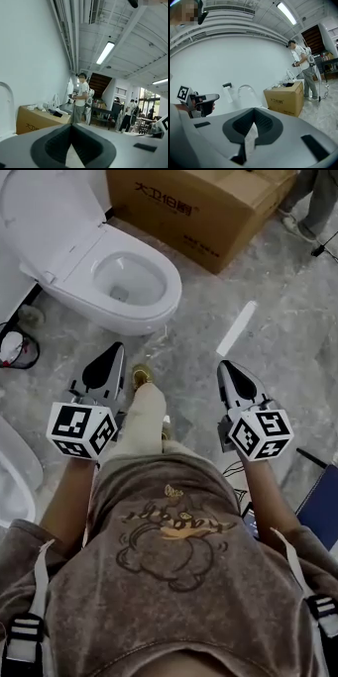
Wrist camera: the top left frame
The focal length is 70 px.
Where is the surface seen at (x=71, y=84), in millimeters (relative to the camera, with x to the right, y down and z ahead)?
(-856, 46, 5076)

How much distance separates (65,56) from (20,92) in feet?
7.158

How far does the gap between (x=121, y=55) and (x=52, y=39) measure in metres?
2.318

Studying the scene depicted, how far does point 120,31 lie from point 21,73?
2378mm

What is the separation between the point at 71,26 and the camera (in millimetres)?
1394

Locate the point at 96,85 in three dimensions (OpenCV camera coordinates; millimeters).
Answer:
(717, 67, 4297)

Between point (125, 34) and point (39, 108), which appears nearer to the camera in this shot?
point (39, 108)

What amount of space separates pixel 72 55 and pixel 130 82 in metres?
3.392

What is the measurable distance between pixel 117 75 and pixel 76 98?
118.65 inches

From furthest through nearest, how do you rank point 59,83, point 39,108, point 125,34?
1. point 59,83
2. point 125,34
3. point 39,108

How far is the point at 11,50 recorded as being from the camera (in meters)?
0.516

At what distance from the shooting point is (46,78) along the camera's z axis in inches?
61.22

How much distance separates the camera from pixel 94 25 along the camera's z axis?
1.630 meters

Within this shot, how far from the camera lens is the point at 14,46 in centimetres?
54.8

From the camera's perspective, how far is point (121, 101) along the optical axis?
382.0 centimetres

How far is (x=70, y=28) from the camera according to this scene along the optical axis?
4.689ft

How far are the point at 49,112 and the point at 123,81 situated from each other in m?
4.103

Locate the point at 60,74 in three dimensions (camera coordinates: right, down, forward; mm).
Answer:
(-871, -359, 2589)

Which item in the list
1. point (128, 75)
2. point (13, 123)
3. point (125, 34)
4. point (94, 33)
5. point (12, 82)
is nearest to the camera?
point (13, 123)

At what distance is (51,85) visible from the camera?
1.928m

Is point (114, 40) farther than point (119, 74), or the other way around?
point (119, 74)

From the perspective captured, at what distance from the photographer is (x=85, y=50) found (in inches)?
104.14

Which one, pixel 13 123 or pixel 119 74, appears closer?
pixel 13 123
